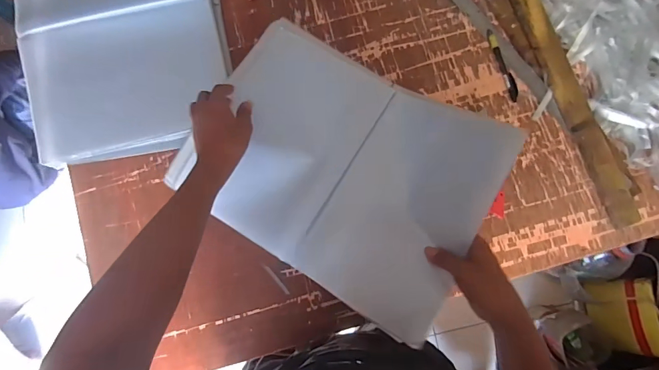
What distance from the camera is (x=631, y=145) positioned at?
631mm

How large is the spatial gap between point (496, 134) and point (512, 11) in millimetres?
295

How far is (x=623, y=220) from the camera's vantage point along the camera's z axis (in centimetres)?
63.7

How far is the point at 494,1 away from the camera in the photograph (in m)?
0.681

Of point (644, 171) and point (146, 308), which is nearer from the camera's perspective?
point (146, 308)

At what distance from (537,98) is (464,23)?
0.185 metres

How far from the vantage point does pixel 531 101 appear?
66.0 cm

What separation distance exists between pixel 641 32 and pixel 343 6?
0.505 meters

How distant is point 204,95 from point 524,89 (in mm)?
534

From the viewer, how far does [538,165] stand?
0.651 meters

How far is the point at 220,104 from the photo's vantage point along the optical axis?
543 millimetres

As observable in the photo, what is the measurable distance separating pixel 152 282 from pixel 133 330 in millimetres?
49

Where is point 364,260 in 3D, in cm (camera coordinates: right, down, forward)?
(5.6, 11.9, 60.2)

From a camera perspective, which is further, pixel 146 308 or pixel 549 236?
pixel 549 236

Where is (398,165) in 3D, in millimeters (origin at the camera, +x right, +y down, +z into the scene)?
(110, -30, 604)

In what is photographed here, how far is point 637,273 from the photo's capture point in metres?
1.237

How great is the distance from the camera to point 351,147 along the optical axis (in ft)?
2.069

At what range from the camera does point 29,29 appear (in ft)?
2.193

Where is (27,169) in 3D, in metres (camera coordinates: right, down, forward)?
(-1.100, -0.057, 1.383)

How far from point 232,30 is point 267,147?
235 mm
